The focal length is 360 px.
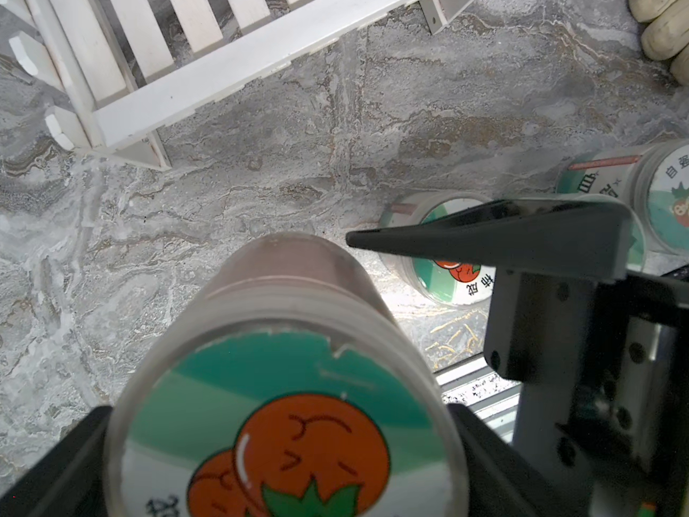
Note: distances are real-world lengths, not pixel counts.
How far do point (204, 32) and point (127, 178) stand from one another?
0.591 feet

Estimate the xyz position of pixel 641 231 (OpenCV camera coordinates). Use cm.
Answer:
(21.7, -2.2, 31.3)

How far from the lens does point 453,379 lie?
15.61 inches

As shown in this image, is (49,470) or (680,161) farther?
(680,161)

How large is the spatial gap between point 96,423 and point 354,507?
0.062m

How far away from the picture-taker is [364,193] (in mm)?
352

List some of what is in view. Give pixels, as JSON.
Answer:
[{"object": "clear seed container", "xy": [286, 425]}]

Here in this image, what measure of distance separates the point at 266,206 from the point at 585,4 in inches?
13.84

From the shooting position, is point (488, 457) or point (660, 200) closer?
point (488, 457)

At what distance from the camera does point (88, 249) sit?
1.003 ft

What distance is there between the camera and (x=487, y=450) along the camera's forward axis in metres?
0.085

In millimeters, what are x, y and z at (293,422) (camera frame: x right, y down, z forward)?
(-12, 33, 80)

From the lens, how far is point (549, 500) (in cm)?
7.4

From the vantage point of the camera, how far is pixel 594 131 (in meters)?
0.388

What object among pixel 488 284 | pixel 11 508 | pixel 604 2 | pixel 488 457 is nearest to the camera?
pixel 11 508

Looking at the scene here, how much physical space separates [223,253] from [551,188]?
12.81 inches

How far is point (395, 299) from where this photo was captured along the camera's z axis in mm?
373

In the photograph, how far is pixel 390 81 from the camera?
34.1 cm
